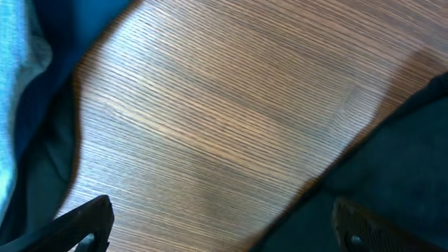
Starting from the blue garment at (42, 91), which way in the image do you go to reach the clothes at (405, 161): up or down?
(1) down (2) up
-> 1
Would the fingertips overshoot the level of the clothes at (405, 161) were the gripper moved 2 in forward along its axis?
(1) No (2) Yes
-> 1
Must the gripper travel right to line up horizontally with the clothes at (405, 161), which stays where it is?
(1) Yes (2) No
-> 1
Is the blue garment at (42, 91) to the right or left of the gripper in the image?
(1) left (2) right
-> 1
